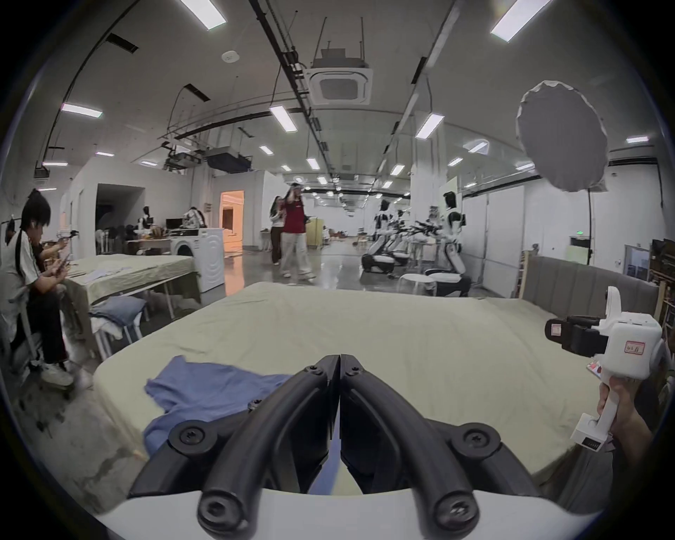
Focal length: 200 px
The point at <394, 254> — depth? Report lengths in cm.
about 498.1 cm

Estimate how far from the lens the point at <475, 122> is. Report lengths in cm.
about 453.9 cm

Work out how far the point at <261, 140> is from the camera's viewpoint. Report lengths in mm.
about 7299 mm

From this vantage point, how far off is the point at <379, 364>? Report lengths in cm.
about 50.0 cm

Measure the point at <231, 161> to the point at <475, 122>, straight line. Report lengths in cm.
about 858.5 cm

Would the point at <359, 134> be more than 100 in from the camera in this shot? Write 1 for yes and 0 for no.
1

